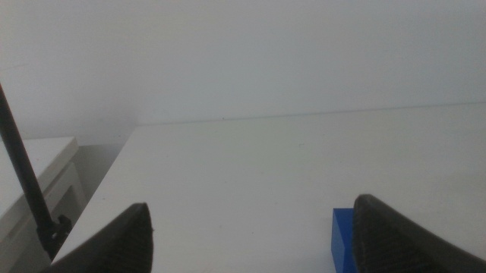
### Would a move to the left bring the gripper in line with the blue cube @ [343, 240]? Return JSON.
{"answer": false}

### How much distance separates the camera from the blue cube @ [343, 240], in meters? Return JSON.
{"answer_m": 0.288}

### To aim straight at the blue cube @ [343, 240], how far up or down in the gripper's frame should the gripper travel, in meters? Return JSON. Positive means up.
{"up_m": -0.112}

